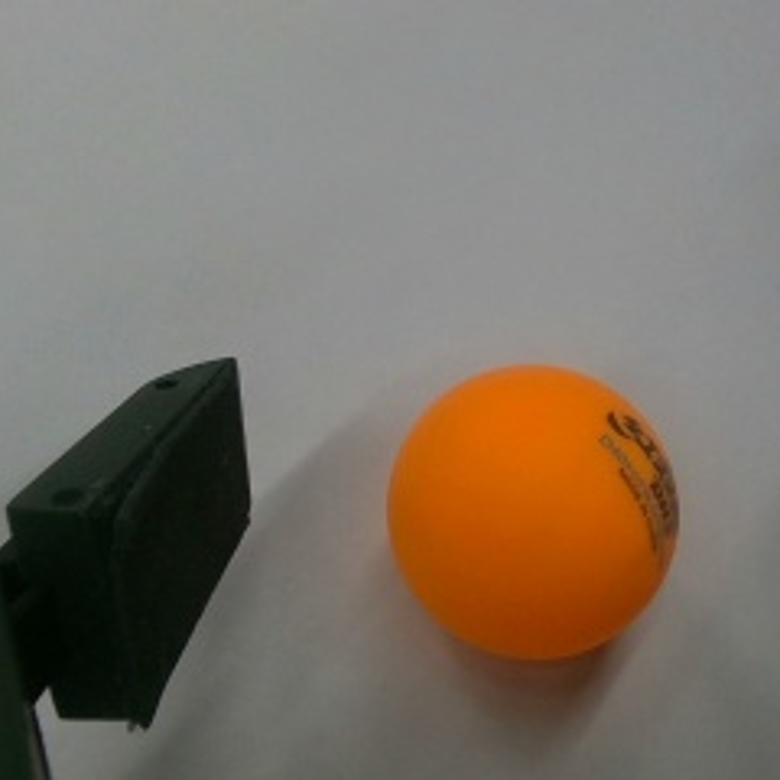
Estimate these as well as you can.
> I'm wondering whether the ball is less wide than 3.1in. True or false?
true
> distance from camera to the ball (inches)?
3.3in
